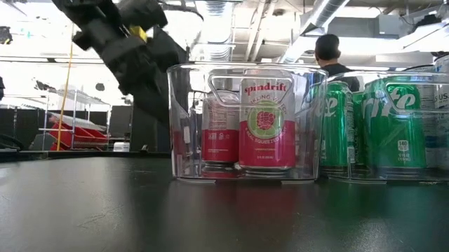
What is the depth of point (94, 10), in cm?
37.2
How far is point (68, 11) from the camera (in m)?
0.362
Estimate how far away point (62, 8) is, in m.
0.363
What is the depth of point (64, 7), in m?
0.363
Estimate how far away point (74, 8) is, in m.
0.361
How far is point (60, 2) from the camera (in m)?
0.364
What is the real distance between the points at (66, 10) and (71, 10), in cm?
0.6
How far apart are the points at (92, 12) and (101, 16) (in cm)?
2.1
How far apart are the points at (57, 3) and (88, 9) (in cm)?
4.7
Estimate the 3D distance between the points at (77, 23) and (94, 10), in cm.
3.7
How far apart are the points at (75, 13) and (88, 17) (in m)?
0.019
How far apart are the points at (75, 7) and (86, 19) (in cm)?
2.1
